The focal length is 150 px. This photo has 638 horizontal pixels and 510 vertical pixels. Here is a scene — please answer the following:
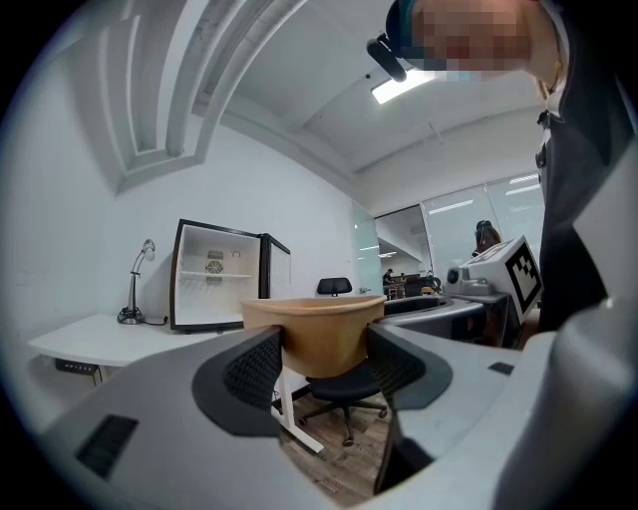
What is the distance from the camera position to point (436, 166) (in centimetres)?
203.2

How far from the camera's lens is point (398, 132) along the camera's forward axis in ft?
6.672

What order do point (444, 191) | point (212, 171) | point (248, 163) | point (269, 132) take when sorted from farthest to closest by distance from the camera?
point (444, 191) > point (269, 132) > point (248, 163) > point (212, 171)

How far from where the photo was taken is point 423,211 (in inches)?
88.28

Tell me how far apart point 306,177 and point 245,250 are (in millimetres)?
1257

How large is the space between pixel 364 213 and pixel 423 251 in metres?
1.335

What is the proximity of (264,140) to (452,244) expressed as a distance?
9.764ft

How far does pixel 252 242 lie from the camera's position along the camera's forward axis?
0.798 m

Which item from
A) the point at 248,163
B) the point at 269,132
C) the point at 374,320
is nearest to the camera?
the point at 374,320

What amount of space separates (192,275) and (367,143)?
310.9 cm

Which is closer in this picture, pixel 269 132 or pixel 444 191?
pixel 269 132

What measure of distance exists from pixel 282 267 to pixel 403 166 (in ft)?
9.515

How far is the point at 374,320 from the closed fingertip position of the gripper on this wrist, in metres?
0.033

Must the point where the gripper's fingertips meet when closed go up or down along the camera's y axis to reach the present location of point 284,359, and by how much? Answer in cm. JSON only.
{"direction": "down", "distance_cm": 2.0}

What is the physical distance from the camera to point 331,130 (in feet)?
6.781

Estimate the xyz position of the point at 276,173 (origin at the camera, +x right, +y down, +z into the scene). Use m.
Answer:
(-0.456, -0.805, 1.377)

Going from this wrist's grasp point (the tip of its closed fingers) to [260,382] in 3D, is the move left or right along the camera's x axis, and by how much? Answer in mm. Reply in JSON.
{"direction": "left", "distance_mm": 39}

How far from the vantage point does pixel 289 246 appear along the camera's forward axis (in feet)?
4.404

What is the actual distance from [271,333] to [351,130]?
9.622 feet

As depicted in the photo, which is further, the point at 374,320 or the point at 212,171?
the point at 212,171

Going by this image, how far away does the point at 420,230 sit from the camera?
2504 millimetres

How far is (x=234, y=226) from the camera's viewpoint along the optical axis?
996 millimetres

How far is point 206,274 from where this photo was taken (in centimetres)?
63.6

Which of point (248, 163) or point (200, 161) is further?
point (248, 163)

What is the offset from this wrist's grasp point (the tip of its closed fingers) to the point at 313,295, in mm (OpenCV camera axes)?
(-91, 364, 1346)

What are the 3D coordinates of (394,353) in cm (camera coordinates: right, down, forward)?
(3.5, 4.8, 6.0)

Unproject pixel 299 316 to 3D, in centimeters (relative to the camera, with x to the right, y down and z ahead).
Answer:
(-1.3, 3.6, 8.3)
